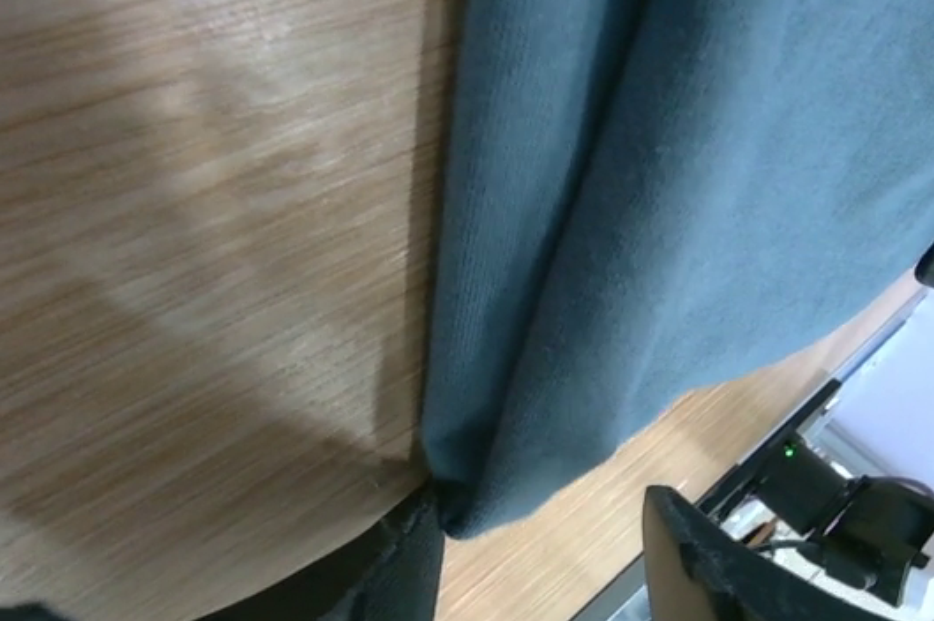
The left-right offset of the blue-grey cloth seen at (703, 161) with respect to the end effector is 0.02 metres to the right.
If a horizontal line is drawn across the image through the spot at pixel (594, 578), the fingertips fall above it.
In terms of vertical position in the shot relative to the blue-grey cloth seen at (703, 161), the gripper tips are further down.
